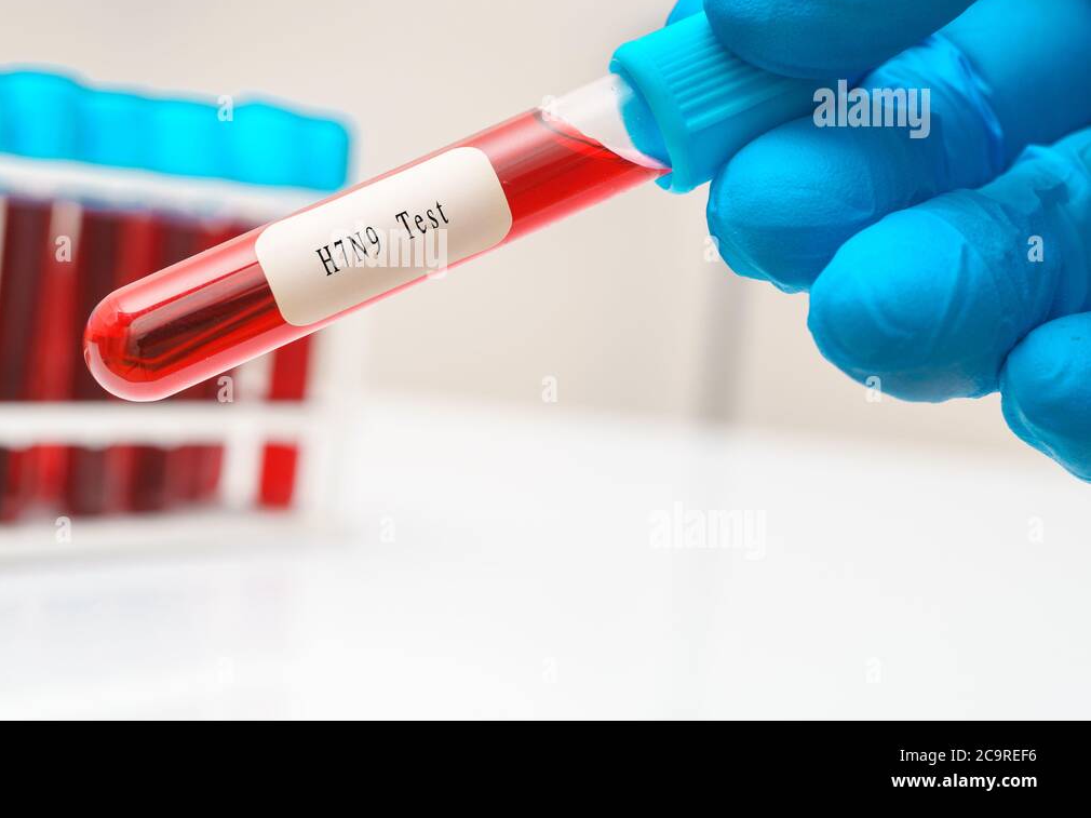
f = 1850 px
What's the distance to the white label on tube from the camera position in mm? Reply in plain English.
Looking through the camera, the white label on tube is about 226 millimetres away.
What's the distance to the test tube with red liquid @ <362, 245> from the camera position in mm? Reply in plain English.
Looking through the camera, the test tube with red liquid @ <362, 245> is about 226 millimetres away.
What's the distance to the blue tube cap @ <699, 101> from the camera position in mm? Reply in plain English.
Looking through the camera, the blue tube cap @ <699, 101> is about 236 millimetres away.
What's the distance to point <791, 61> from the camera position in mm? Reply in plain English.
Looking through the camera, point <791, 61> is about 235 millimetres away.
